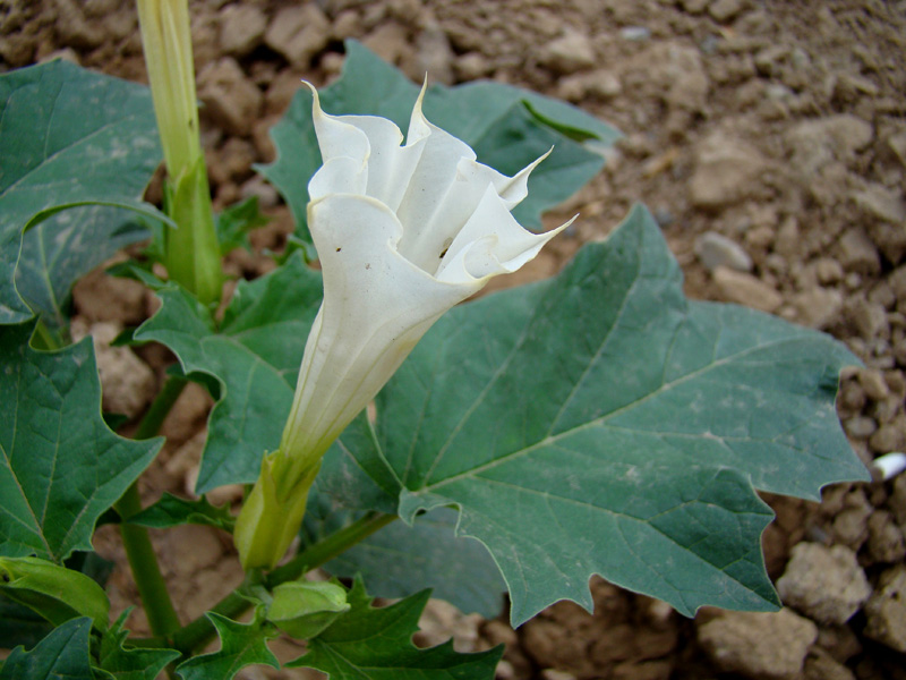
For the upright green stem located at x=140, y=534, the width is 0.005 m.
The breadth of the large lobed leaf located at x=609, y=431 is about 0.073 m.
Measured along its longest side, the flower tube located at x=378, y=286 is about 0.067 m.
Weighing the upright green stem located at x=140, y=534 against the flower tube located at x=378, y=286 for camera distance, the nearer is the flower tube.
